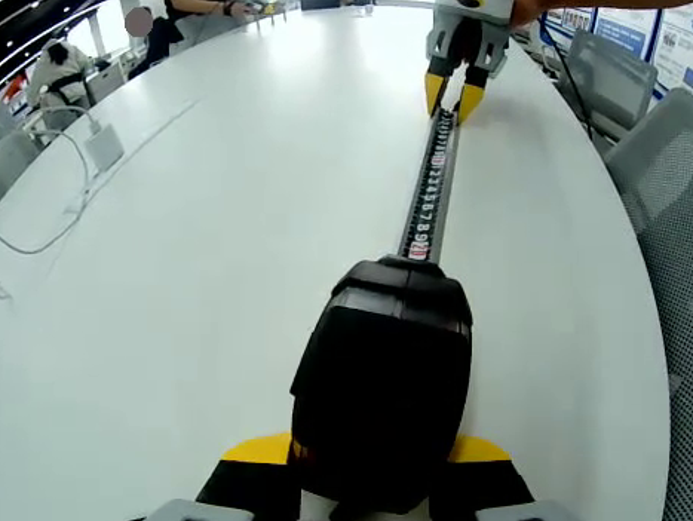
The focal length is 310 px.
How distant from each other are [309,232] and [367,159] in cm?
9.8

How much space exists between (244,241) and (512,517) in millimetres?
217

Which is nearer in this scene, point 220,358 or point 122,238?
point 220,358

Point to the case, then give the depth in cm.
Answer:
[385, 376], 6.2 cm

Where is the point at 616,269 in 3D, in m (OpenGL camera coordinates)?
(0.214, -0.001, -0.182)

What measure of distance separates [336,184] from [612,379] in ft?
0.81

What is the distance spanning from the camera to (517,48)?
672 millimetres

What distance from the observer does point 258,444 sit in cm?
9.0

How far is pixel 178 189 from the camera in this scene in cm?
27.0

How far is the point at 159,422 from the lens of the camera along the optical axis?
0.14 m

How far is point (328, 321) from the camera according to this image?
0.220ft

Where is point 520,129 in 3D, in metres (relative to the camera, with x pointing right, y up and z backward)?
(0.203, 0.164, -0.313)

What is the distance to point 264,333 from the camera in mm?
172

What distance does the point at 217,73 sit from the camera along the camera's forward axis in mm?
540

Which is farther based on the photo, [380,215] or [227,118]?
[227,118]

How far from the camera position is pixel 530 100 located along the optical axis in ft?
1.26

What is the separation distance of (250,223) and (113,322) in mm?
131

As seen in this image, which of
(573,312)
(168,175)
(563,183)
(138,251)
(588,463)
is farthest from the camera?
(168,175)
